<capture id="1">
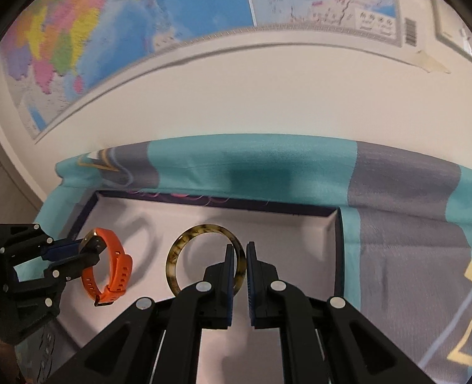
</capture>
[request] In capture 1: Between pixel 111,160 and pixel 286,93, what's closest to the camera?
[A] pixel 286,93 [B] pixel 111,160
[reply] [A] pixel 286,93
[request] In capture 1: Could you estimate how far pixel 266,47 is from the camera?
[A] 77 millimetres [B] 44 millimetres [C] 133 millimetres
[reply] [C] 133 millimetres
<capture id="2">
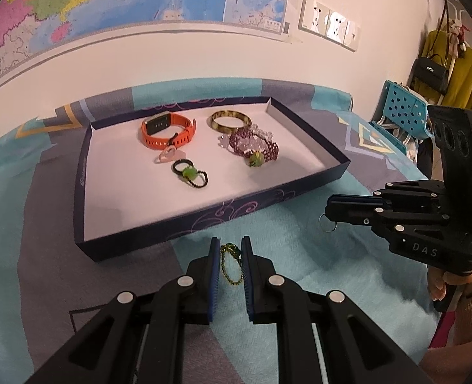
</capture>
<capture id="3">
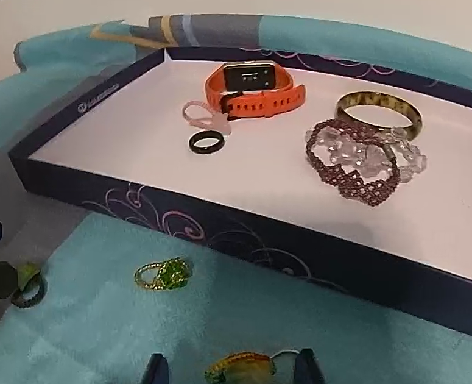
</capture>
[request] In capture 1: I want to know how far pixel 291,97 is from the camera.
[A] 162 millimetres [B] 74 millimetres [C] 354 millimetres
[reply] [A] 162 millimetres
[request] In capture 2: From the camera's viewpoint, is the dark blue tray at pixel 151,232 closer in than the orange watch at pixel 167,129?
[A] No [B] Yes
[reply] [B] Yes
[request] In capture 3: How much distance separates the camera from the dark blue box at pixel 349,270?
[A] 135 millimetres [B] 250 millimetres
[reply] [A] 135 millimetres
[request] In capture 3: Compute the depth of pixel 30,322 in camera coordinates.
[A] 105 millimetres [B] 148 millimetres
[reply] [B] 148 millimetres
